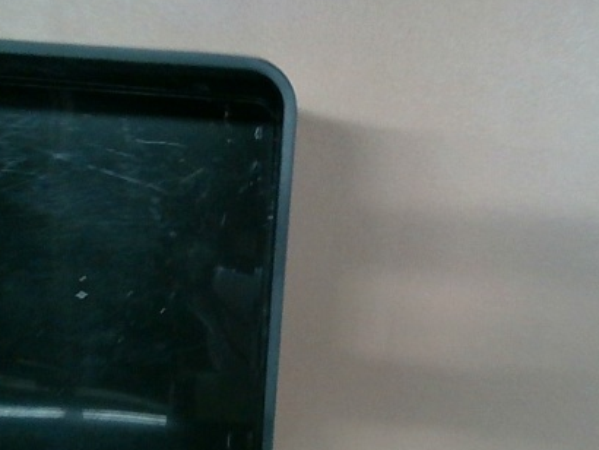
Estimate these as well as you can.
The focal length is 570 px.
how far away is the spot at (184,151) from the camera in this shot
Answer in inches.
Depth: 10.6 in.
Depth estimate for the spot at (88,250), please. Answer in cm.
27.8 cm.
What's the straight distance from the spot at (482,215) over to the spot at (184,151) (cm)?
That's roughly 14.6 cm.
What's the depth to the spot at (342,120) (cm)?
The depth is 26.9 cm.
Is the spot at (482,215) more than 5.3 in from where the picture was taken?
yes
